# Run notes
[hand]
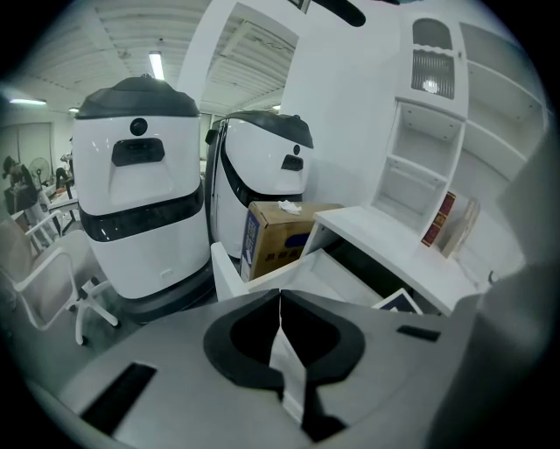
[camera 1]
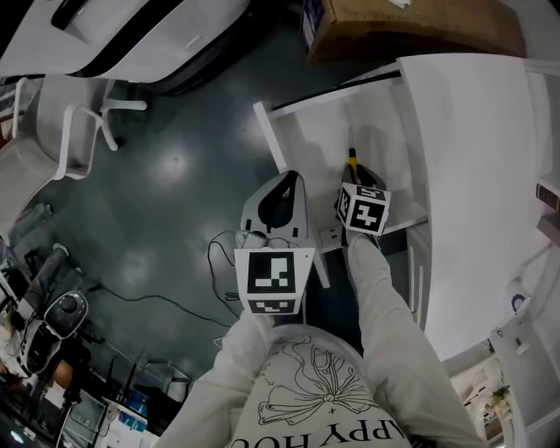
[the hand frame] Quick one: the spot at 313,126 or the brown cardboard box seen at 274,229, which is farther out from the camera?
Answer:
the spot at 313,126
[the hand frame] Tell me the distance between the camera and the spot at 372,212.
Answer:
~525 mm
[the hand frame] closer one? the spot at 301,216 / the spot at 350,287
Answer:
the spot at 350,287
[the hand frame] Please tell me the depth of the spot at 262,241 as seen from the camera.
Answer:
~436 mm
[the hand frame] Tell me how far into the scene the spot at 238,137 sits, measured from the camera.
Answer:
~564 mm
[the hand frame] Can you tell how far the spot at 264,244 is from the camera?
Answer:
~446 mm
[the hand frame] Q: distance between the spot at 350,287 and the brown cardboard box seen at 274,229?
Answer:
~290 mm
